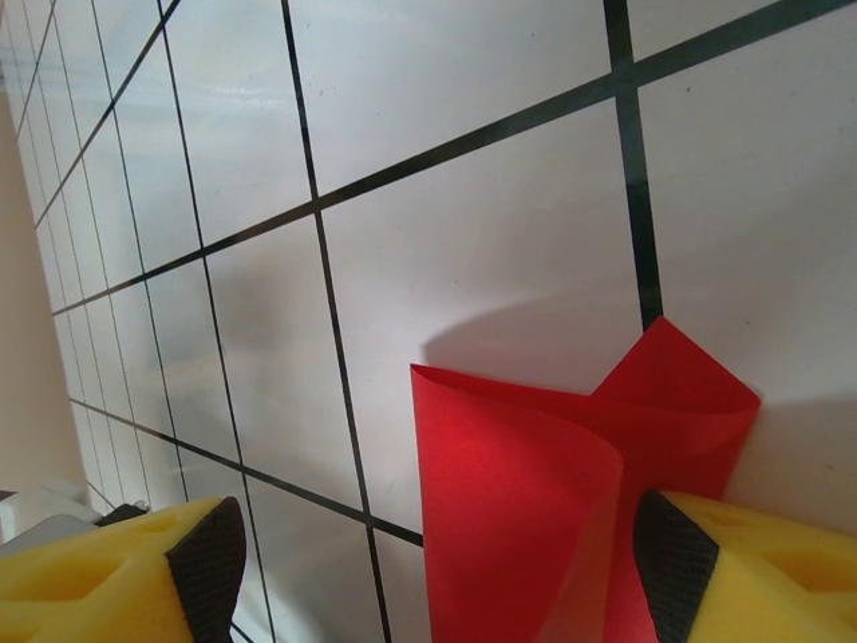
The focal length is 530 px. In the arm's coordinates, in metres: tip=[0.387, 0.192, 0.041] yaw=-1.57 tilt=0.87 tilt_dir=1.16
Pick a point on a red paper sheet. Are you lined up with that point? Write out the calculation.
Red paper sheet: at (533, 474)
Where the gripper would land, going straight down: (527, 478)
Gap right in the image ≈ 0.002 m
Gap up in the image ≈ 0.002 m
Image right, in the arm's axes = (cos(yaw), sin(yaw)) = (cos(-1.57), sin(-1.57)) = (0.001, -1.000)
Image up, in the arm's axes = (-sin(yaw), cos(yaw)) = (1.000, 0.001)
Move = gap right · image right + gap up · image up = 0.002 · (0.001, -1.000) + 0.002 · (1.000, 0.001) = (0.002, -0.002) m
Target = tip + move = (0.387, 0.192) + (0.002, -0.002) = (0.389, 0.190) m
Distance to move = √(0.002² + (-0.002)²) = 0.003 m
Lined up (within 0.02 m)? 0.003 < 0.02, so yes
